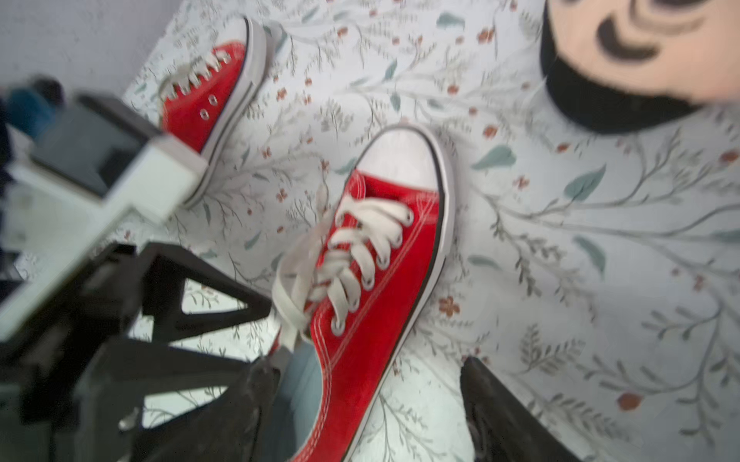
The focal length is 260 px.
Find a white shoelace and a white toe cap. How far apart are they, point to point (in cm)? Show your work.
White shoelace: pixel (381, 215), depth ~ 16.6 cm
White toe cap: pixel (397, 159), depth ~ 18.7 cm
Gap in the image plane ~ 4.1 cm
Depth gap = 18.7 - 16.6 = 2.1 cm
Total distance = sqrt(gap in the image plane**2 + depth gap**2) = sqrt(4.1**2 + 2.1**2) = 4.6 cm
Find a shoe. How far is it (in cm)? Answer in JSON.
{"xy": [206, 93], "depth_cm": 29.9}
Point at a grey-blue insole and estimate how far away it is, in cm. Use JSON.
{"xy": [294, 412], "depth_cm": 14.2}
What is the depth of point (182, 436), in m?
0.061
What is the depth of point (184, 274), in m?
0.161
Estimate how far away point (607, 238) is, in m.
0.168
